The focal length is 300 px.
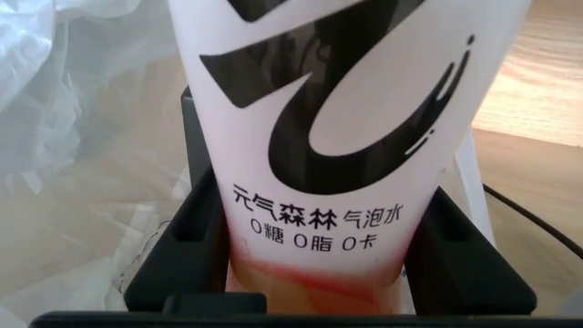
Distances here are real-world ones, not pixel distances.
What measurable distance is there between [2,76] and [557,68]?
1.587 feet

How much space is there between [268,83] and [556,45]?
1.433 feet

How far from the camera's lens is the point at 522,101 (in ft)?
1.226

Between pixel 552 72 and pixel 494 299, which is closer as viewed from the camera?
pixel 494 299

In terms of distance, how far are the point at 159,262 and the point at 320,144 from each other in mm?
50

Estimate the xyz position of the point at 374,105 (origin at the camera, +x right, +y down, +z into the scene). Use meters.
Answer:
(0.014, -0.010, 0.050)

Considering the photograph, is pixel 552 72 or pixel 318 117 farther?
pixel 552 72

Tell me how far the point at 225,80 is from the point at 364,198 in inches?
1.42

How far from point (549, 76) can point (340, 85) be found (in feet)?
1.436

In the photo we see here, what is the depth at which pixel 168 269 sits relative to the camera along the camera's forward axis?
0.071 meters

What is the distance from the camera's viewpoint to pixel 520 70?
0.359 meters

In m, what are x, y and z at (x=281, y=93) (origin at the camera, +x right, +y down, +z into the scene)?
(-0.002, -0.012, 0.050)

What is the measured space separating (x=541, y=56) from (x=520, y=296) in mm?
403

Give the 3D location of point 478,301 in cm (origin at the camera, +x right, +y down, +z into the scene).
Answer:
(4.1, 3.0, 6.4)

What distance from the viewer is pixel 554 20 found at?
32.6 cm

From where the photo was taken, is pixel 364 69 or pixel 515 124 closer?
pixel 364 69

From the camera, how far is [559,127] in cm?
37.0

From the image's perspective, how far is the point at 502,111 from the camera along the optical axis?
1.269 ft

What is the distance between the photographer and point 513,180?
11.27 inches

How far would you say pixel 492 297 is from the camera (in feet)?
0.213

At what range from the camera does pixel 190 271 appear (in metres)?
0.070
